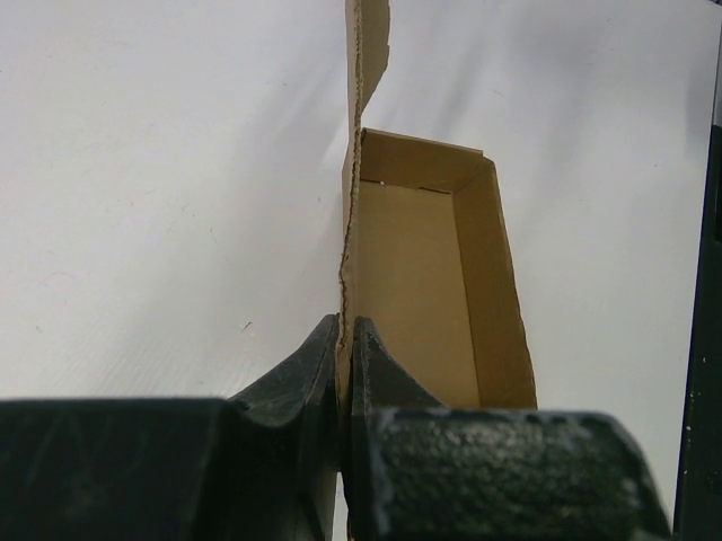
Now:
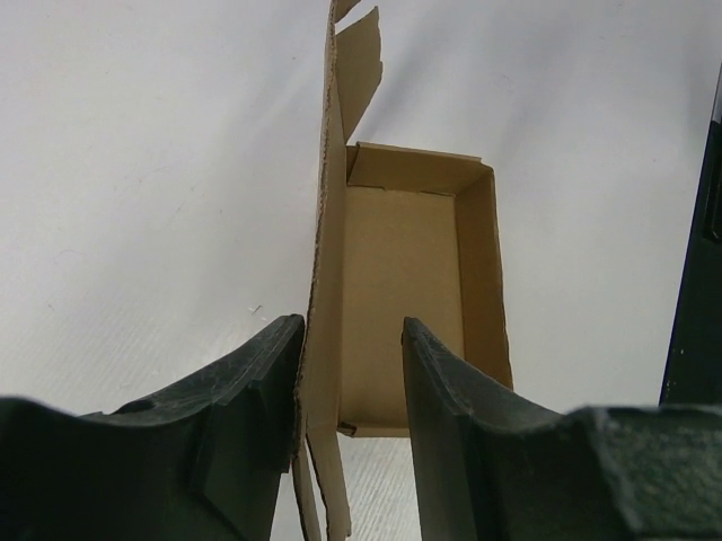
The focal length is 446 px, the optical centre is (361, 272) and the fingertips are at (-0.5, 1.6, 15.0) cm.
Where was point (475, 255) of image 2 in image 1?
[481, 257]
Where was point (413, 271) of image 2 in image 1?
[417, 276]
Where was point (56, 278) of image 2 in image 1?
[45, 300]
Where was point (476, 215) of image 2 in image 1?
[479, 213]
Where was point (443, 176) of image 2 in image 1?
[443, 170]
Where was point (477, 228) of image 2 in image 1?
[481, 227]
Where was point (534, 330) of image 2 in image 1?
[549, 341]
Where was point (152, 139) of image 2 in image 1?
[144, 162]
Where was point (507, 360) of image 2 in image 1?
[529, 375]
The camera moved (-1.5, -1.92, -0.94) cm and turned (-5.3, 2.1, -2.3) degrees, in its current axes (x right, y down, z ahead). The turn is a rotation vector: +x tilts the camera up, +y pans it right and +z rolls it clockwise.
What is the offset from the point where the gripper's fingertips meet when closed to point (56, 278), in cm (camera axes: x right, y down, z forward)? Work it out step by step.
Same point in image 1: (45, 300)
Lens distortion: small
Without the rotation = (45, 300) rotated by (5.3, -2.1, 2.3) degrees = (20, 246)
Disparity in x = 20 − 56 = -36 px
Pixels from centre = 20 − 361 = -341 px
Depth = (focal length × move right − pixels from centre × move ahead) ÷ disparity = (446 × (-1.5) − (-341) × (-0.94)) ÷ (-36) = (-669 − 320.54) ÷ (-36) = -989.54 ÷ (-36) = 27.5 cm
Right of the camera = (x − centre x) × depth ÷ focal length = (56 − 361) × 27.5 ÷ 446 = -18.8 cm
Down from the camera = (y − centre y) × depth ÷ focal length = (278 − 272) × 27.5 ÷ 446 = 0.4 cm
Offset = (right, down, depth) − fingertips = (-18.8, 0.4, 27.5) − (-0.5, 1.6, 15.0) = (-18.3, -1.2, 12.5) cm
If I closed now, would that point be between the fingertips? no
